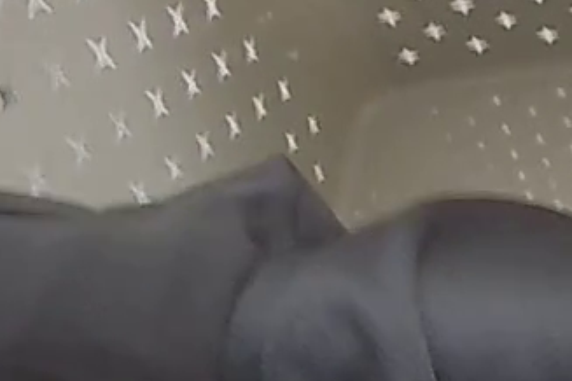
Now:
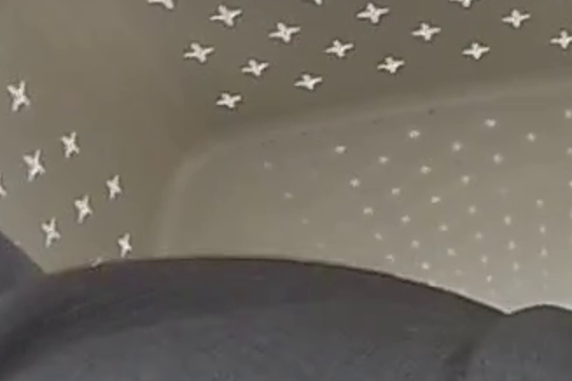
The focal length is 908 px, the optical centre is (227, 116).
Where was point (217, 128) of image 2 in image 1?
[397, 78]
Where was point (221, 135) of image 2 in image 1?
[399, 84]
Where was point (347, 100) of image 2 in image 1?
[507, 61]
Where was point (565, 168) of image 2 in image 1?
out of view
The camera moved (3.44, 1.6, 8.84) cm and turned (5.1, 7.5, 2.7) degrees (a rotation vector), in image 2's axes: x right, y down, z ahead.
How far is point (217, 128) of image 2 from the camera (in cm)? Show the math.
In image 1: (397, 78)
Lens distortion: small
Corrected for the turn = (397, 78) rotated by (-5.1, -7.5, -2.7) degrees = (276, 154)
Shift in x = 276 − 217 = 59 px
Pixels from centre = 276 − 227 = 49 px
Depth = (focal length × move right − pixels from centre × move ahead) ÷ shift = (908 × 3.44 − 49 × 8.84) ÷ 59 = (3123.52 − 433.16) ÷ 59 = 2690.36 ÷ 59 = 45.6 cm
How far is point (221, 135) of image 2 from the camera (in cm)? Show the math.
In image 1: (399, 84)
Lens distortion: small
Corrected for the turn = (399, 84) rotated by (-5.1, -7.5, -2.7) degrees = (278, 160)
Shift in x = 278 − 221 = 57 px
Pixels from centre = 278 − 227 = 51 px
Depth = (focal length × move right − pixels from centre × move ahead) ÷ shift = (908 × 3.44 − 51 × 8.84) ÷ 57 = (3123.52 − 450.84) ÷ 57 = 2672.68 ÷ 57 = 46.9 cm
